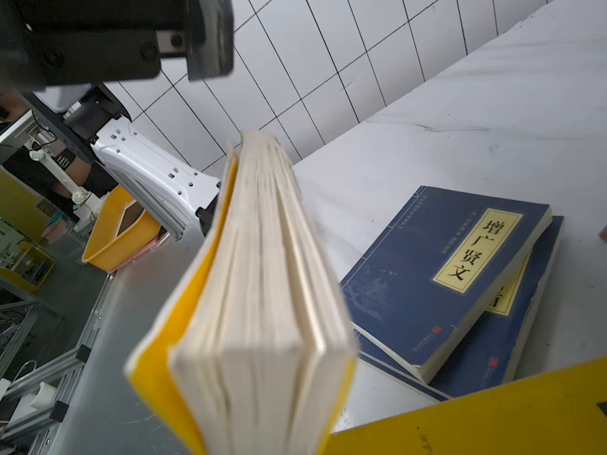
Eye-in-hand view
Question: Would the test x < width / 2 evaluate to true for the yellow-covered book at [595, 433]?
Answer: no

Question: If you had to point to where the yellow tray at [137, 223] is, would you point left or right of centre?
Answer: left

